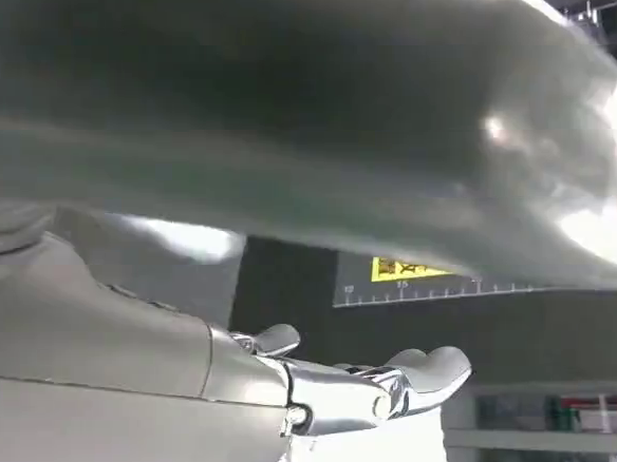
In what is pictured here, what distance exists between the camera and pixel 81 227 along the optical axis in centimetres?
26.0

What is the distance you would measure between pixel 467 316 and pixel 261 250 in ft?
0.55

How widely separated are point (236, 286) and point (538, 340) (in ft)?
0.71

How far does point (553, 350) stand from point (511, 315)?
0.087 ft

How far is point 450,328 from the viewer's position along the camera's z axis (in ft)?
0.81

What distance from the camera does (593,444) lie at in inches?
70.56

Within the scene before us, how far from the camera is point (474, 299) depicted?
0.25 meters

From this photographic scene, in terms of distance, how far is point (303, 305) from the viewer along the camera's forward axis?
309 mm

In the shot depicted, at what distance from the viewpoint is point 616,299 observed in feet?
0.68

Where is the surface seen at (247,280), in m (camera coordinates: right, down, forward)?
(-0.045, 0.037, 0.349)

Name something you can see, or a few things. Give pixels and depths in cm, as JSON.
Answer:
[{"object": "black upright panel", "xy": [536, 327], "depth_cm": 22.2}]

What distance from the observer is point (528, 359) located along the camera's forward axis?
21.8cm

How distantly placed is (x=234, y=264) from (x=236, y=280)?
12 millimetres

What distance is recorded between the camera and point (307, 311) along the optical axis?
0.30m

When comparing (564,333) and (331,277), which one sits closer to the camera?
(564,333)

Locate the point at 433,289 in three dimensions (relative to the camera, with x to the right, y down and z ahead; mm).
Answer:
(74, 34, 262)
